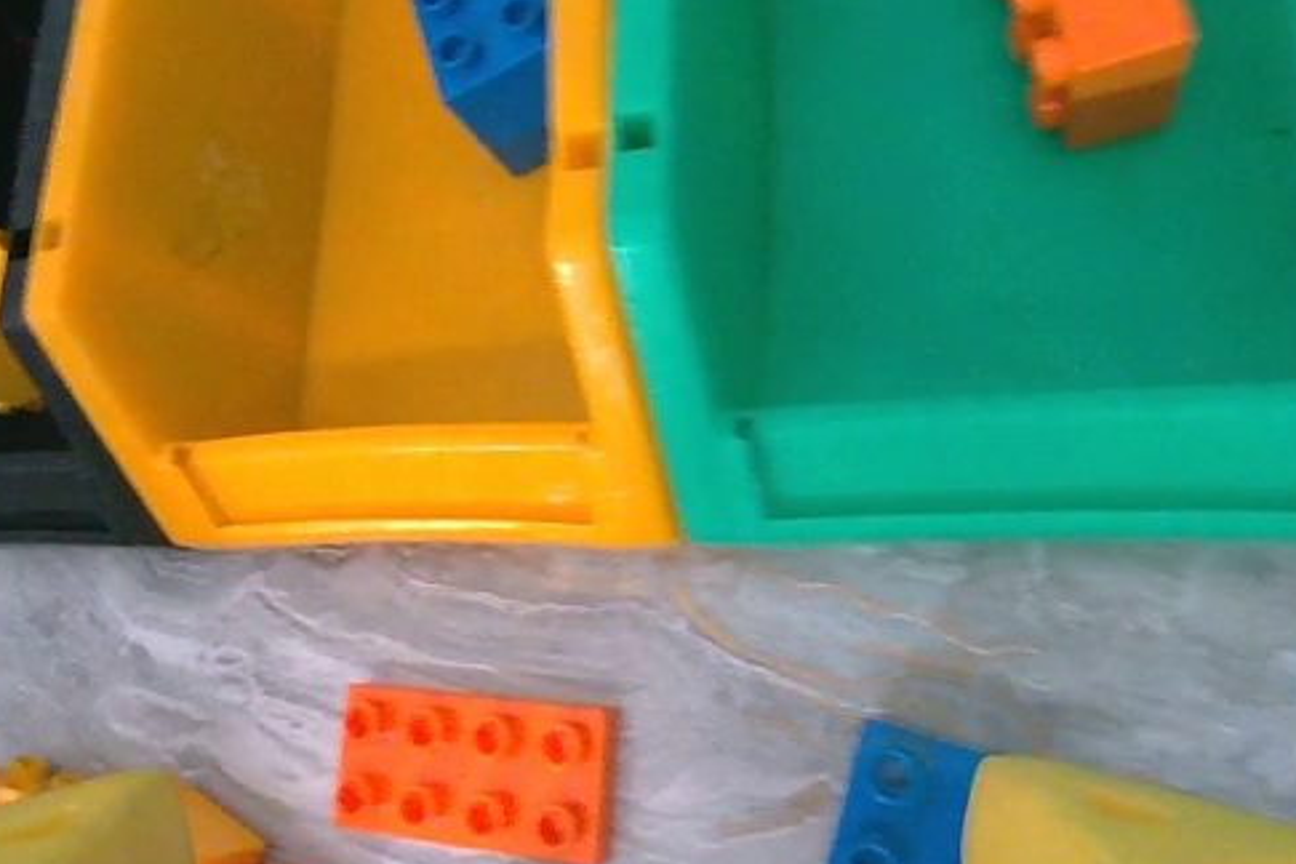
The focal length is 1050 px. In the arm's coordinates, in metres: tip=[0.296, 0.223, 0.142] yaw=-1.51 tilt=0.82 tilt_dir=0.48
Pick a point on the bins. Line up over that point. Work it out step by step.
Bins: pixel (217, 132)
Going straight down, the gripper lands at: (839, 766)
Gap right in the picture ≈ -0.116 m
Gap up in the picture ≈ 0.140 m
Picture right, in the arm's axes = (cos(yaw), sin(yaw)) = (cos(-1.51), sin(-1.51)) = (0.061, -0.998)
Picture up, in the arm's axes = (-sin(yaw), cos(yaw)) = (0.998, 0.061)
Move = gap right × picture right + gap up × picture up = -0.116 × (0.061, -0.998) + 0.140 × (0.998, 0.061) = (0.133, 0.124) m
New position = tip + move = (0.296, 0.223) + (0.133, 0.124) = (0.429, 0.347) m
Length of the move = √(0.133² + 0.124²) = 0.182 m
Lined up before the move (within 0.02 m)? 0.182 ≥ 0.02, so no
